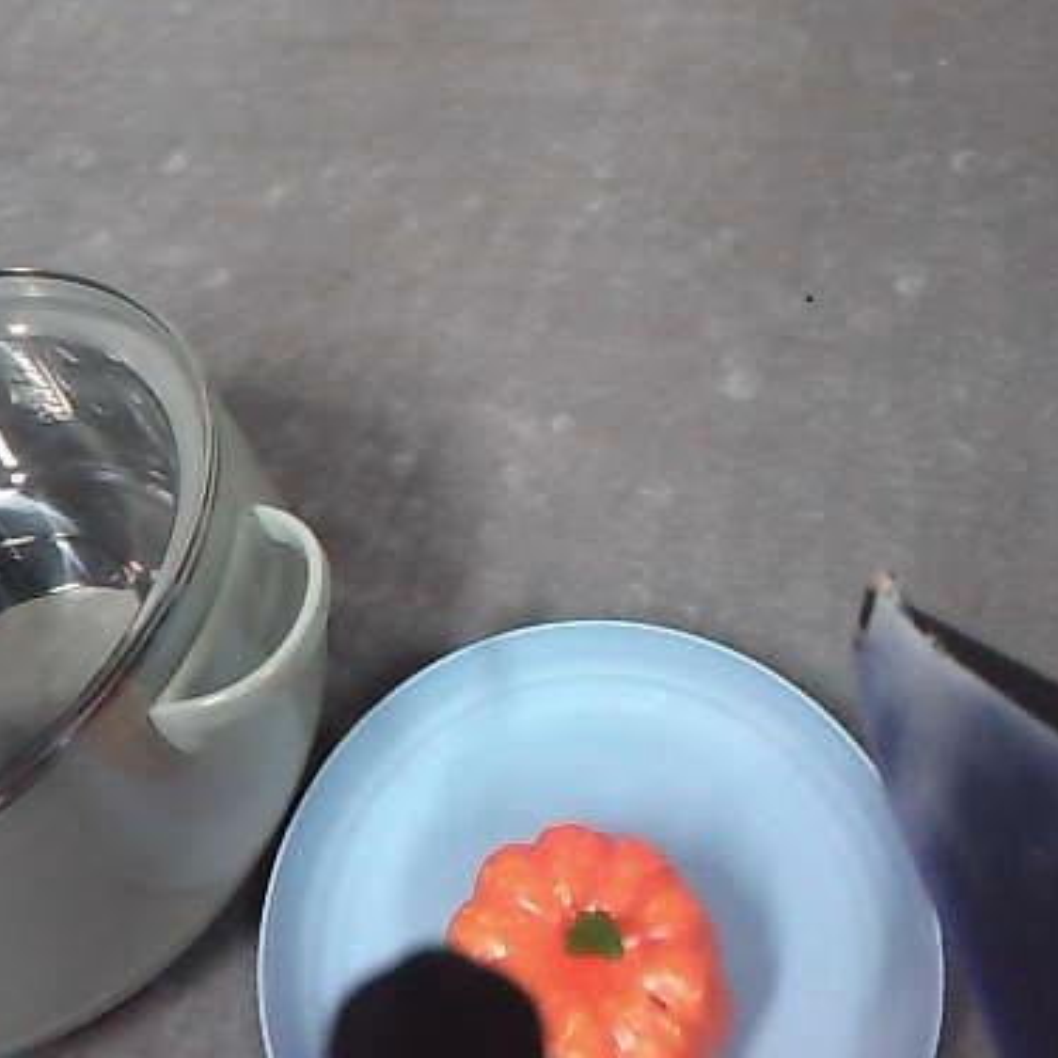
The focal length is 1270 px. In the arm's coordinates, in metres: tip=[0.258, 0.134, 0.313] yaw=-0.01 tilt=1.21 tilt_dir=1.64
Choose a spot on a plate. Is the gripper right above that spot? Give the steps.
Plate: at (734, 751)
Spot straight below the gripper: below the picture
Error right in the picture ≈ 0.052 m
Error up in the picture ≈ 0.144 m
Picture right, in the arm's axes = (cos(yaw), sin(yaw)) = (cos(-0.01), sin(-0.01)) = (1.000, -0.010)
Picture up, in the arm's axes = (-sin(yaw), cos(yaw)) = (0.010, 1.000)
Move = error right × picture right + error up × picture up = 0.052 × (1.000, -0.010) + 0.144 × (0.010, 1.000) = (0.053, 0.143) m
Target = tip + move = (0.258, 0.134) + (0.053, 0.143) = (0.311, 0.277) m
Length of the move = √(0.053² + 0.143²) = 0.153 m
Lined up (within 0.02 m)? 0.153 ≥ 0.02, so no
